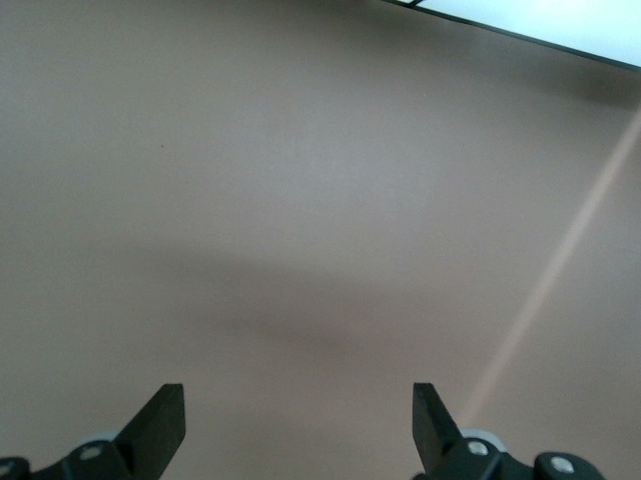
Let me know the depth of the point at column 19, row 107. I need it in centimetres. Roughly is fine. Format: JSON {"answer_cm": 51}
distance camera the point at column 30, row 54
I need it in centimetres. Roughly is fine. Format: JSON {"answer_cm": 51}
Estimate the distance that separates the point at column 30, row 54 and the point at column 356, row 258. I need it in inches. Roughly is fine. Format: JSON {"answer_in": 20}
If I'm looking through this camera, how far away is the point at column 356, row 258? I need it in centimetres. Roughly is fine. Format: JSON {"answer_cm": 55}
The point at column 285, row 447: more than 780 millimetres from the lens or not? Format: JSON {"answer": false}
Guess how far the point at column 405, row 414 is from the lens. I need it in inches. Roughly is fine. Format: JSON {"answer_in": 23}
